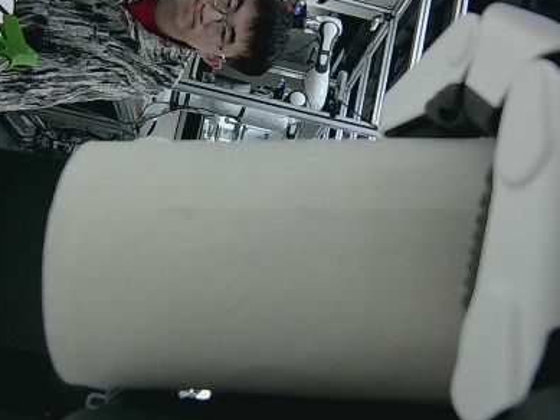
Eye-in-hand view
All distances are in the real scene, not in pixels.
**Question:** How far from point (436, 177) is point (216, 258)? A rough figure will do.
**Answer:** roughly 4 cm

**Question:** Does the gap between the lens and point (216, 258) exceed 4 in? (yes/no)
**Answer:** Yes.

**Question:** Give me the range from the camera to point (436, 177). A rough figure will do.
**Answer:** Its depth is about 13 cm.

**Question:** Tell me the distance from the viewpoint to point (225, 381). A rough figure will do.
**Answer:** Close to 13 cm.

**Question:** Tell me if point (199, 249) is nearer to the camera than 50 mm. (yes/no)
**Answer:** No.

